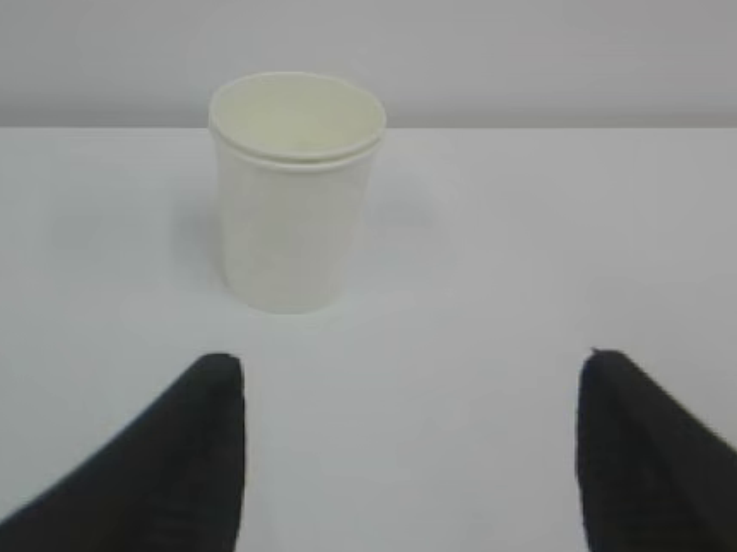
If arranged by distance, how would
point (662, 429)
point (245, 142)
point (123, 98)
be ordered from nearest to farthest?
point (662, 429), point (245, 142), point (123, 98)

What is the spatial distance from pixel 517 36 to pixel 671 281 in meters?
0.192

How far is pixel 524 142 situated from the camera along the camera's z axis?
516 millimetres

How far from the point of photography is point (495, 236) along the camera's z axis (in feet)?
1.409

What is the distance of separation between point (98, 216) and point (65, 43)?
129mm

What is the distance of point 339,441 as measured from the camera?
12.35 inches

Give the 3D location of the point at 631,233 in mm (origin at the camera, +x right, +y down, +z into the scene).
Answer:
(141, -23, 445)

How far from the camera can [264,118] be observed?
0.352m

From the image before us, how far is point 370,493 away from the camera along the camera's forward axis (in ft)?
0.973

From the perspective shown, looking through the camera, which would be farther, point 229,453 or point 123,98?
point 123,98

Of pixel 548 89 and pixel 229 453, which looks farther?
pixel 548 89

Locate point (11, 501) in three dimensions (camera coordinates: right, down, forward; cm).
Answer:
(-11.3, 7.1, 28.1)

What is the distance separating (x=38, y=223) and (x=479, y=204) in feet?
0.726

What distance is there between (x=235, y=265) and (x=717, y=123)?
1.304 ft

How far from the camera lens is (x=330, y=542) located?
280 millimetres

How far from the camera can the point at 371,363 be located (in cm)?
34.8

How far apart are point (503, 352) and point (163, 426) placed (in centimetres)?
27.4

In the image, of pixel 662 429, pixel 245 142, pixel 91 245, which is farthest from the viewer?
pixel 91 245

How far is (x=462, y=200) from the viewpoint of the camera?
0.455m

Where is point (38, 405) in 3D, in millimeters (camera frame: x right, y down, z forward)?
(-118, 46, 313)

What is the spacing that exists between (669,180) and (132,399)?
1.103ft

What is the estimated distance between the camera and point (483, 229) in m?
0.434

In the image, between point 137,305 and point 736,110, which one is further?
point 736,110
